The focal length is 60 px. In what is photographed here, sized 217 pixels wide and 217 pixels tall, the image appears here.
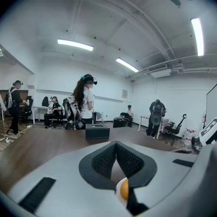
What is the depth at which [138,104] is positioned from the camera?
4.235 meters

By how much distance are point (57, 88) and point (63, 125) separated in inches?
76.11

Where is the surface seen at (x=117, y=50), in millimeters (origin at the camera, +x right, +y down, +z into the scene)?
(335, -2688, 2345)

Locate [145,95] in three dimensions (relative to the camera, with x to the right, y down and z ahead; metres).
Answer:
(2.419, -0.844, 3.824)

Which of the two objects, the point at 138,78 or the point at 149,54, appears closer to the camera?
the point at 149,54

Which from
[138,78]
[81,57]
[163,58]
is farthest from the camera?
[138,78]

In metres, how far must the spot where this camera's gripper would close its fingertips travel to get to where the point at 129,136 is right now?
0.686

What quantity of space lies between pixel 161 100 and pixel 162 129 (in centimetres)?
171.8

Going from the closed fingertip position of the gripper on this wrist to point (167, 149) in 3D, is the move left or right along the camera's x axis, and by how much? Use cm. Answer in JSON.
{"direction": "right", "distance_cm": 50.0}

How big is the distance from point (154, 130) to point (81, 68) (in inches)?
182.97

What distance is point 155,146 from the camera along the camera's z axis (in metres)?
0.459

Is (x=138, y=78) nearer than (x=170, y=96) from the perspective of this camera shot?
No

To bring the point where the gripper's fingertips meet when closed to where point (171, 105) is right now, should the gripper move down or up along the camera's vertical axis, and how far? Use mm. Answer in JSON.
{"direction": "up", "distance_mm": 227}

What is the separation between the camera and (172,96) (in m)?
2.372

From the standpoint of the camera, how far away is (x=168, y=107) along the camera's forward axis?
257.4 cm

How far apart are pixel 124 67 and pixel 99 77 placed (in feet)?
5.441

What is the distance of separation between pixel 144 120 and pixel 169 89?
2398 millimetres

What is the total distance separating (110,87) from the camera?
13.302 feet

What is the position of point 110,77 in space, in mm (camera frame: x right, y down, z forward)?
(99, -2039, 3967)

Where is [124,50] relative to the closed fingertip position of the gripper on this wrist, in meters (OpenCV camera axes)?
(0.625, -2.723, 2.200)

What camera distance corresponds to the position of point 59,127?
2350mm

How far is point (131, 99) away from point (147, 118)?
2558 mm

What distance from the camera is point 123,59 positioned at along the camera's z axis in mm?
2885

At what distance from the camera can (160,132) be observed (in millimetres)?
2333

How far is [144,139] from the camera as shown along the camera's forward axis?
0.609 metres

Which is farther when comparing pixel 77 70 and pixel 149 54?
pixel 77 70

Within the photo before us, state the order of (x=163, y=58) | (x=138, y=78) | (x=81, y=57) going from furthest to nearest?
(x=138, y=78), (x=81, y=57), (x=163, y=58)
